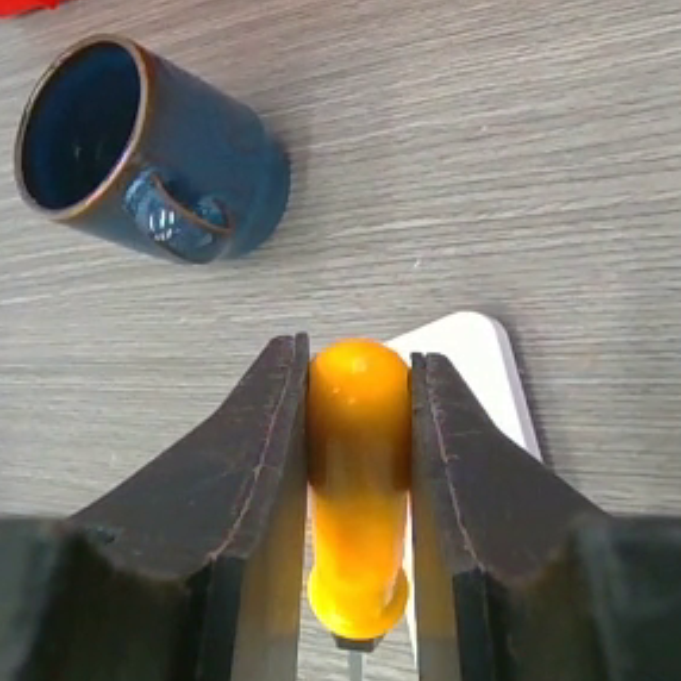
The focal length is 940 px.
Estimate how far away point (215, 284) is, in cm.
35.8
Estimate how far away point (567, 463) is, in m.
0.264
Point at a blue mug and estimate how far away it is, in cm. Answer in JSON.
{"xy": [132, 151], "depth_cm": 28.1}
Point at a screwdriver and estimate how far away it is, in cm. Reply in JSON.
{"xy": [360, 382], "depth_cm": 13.1}
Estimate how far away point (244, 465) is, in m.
0.094
